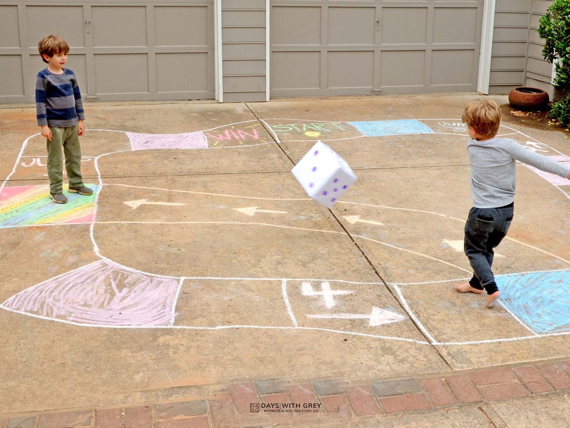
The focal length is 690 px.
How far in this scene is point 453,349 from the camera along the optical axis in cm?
386

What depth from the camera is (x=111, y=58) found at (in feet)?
30.8

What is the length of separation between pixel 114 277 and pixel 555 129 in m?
6.38

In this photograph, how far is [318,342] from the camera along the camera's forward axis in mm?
3902

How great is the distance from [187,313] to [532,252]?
264 centimetres

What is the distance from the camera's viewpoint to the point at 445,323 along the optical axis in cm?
414

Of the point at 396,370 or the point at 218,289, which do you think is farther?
the point at 218,289

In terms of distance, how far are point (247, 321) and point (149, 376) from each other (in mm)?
754

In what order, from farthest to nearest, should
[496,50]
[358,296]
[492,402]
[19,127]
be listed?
[496,50]
[19,127]
[358,296]
[492,402]

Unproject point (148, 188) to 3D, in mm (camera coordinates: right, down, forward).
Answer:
(-1251, -238, 6294)

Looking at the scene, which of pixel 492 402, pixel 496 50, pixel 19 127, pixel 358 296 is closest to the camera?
pixel 492 402

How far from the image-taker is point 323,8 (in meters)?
9.91

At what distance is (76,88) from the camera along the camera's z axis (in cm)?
590

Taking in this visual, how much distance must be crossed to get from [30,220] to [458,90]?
7.36 meters

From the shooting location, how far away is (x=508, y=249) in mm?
5154

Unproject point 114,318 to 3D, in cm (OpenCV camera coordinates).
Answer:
(-102, 62, 409)

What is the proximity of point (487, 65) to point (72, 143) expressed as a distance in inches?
276

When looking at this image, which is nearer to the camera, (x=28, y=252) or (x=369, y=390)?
(x=369, y=390)

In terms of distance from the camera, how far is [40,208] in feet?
18.8

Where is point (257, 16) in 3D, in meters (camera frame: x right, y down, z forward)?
(-0.39, -2.76, 9.60)

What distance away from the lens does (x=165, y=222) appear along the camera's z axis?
5.54 meters

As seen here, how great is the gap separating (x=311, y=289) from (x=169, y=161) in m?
3.11

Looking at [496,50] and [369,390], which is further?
[496,50]
